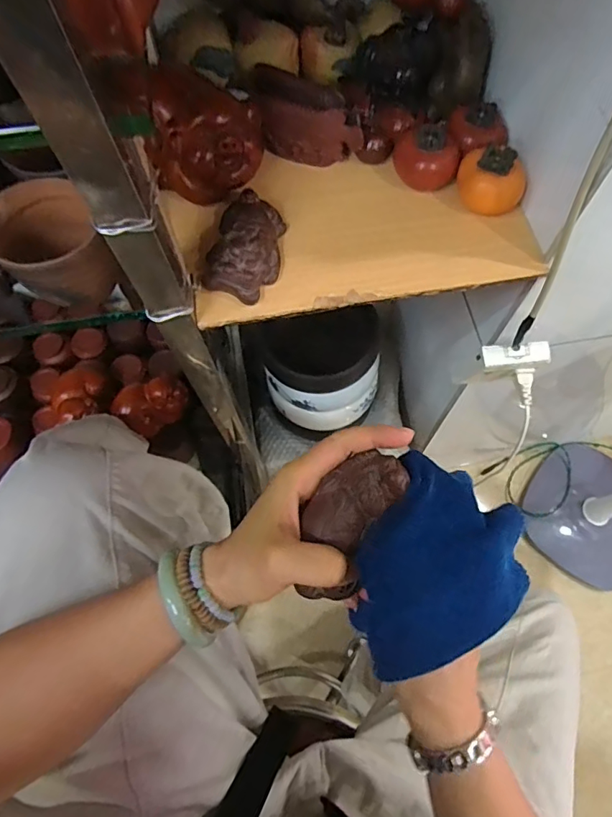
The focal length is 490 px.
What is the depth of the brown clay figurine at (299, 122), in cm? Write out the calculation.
Endpoints: (252, 99), (363, 137)
Real size ≈ 10.9 cm
Size in pixels = √((363 - 252)² + (137 - 99)²) = 117 px
Distance from the camera = focal length × real size / size in pixels = 490 × 10.9 / 117 = 45.6 cm
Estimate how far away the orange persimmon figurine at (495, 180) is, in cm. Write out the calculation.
Endpoints: (455, 180), (527, 180)
Real size ≈ 6.6 cm
Size in pixels = 527 - 455 = 72 px
Distance from the camera = focal length × real size / size in pixels = 490 × 6.6 / 72 = 44.9 cm
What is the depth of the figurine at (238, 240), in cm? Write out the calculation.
Endpoints: (253, 190), (212, 291)
Real size ≈ 9.3 cm
Size in pixels = √((253 - 212)² + (291 - 190)²) = 109 px
Distance from the camera = focal length × real size / size in pixels = 490 × 9.3 / 109 = 41.8 cm
